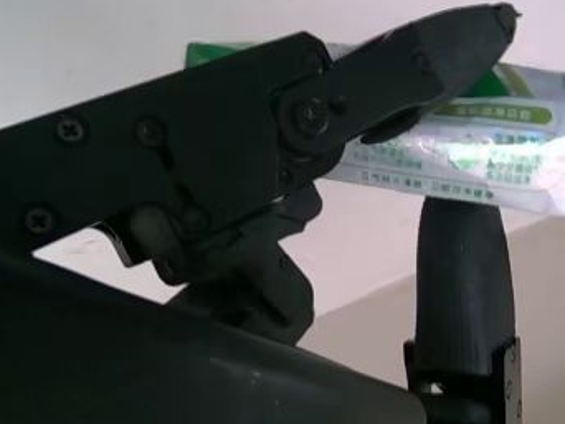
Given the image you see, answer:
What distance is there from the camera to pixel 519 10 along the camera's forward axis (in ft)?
1.34

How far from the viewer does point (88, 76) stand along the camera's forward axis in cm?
32.8

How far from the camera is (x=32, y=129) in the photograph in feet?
0.25

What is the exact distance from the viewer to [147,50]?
0.33 meters

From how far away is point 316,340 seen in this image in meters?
0.59

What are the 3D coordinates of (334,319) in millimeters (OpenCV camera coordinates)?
(48, 99, 594)

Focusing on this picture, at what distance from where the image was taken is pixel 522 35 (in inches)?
16.82

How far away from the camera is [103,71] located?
329 mm

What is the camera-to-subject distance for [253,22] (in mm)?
341

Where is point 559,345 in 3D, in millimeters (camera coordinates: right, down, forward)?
(282, 137, 628)

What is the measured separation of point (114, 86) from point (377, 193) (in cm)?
22.3

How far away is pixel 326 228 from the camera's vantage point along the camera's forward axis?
1.622 feet

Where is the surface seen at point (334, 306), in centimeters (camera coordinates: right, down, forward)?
(4.8, 8.5, 58.4)
